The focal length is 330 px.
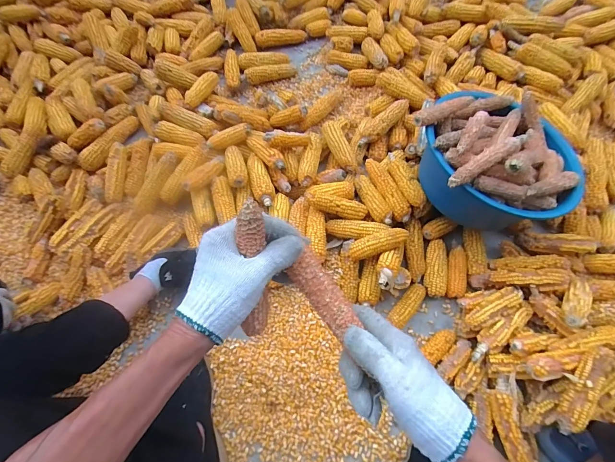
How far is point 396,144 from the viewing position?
0.894m

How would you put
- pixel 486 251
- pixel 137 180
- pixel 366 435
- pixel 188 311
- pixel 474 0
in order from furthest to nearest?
pixel 474 0, pixel 137 180, pixel 486 251, pixel 366 435, pixel 188 311

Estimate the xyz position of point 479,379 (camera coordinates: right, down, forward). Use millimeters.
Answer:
(356, 307, 674)

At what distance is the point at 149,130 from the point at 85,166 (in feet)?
0.629

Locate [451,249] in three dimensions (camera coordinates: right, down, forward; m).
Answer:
(0.354, 0.044, 0.799)

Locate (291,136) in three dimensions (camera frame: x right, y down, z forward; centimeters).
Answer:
(-3.9, -23.8, 81.8)

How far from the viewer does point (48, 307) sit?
750 millimetres

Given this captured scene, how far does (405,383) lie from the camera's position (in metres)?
0.282

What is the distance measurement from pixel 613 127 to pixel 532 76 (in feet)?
0.889

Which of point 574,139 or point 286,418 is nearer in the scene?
point 286,418

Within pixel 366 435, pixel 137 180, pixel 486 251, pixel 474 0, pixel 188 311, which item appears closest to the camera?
pixel 188 311

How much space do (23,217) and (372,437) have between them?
100.4 centimetres

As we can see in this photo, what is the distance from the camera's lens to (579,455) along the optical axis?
60.8cm

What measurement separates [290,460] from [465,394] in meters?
0.378

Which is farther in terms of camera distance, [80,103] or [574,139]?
[80,103]

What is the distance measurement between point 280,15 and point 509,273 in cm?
107.5

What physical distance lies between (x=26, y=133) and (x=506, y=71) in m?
1.376

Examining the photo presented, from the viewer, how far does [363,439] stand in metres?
0.671

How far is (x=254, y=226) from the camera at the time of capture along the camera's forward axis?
0.303 metres

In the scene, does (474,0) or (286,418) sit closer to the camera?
(286,418)

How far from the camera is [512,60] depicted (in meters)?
0.934

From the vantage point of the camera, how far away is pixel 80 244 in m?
0.779

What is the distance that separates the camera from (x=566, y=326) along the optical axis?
2.152 ft
